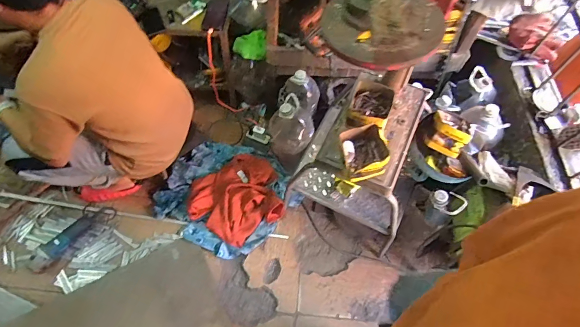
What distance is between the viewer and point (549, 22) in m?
1.111

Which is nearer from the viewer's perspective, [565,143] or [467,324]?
[467,324]

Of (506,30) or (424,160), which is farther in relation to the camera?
(506,30)

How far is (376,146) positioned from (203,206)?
703 millimetres

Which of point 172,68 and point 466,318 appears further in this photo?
point 172,68

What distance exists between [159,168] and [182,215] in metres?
0.250

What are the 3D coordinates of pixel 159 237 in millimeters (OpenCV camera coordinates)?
(-497, 282, 1301)

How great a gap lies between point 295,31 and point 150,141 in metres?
0.643

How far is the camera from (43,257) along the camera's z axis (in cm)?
119.8

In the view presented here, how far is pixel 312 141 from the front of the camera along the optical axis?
1299 mm

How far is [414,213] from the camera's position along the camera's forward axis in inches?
49.62

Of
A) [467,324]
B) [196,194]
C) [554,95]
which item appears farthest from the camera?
[196,194]

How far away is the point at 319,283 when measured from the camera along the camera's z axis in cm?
127.4

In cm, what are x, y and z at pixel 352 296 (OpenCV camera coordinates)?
(22.7, 48.5, 124.6)

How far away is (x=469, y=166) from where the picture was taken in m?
1.041

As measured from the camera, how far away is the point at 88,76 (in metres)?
0.899

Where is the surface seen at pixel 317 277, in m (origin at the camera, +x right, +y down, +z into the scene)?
(0.105, 0.426, 1.284)

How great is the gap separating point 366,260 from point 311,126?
0.554 metres

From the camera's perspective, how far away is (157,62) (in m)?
1.092

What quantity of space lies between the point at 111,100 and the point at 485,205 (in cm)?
114.1

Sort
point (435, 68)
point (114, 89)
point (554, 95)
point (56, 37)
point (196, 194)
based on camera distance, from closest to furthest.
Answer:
point (56, 37) < point (114, 89) < point (554, 95) < point (435, 68) < point (196, 194)

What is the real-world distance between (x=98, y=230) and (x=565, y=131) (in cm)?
161.2

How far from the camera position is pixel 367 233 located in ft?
4.414
